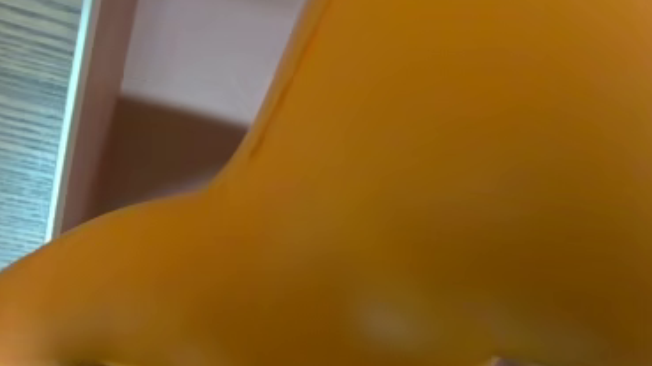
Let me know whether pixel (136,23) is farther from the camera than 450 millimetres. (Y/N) N
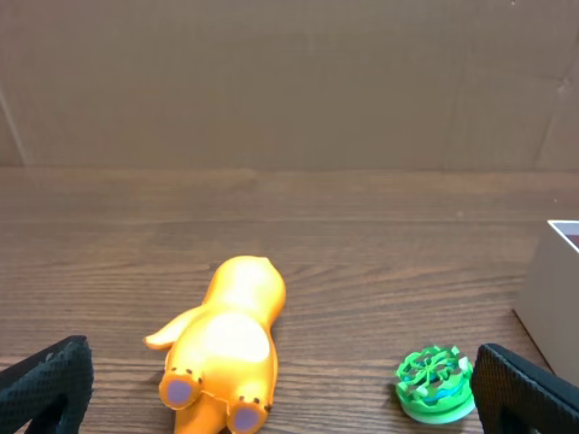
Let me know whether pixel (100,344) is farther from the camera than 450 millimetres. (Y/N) N
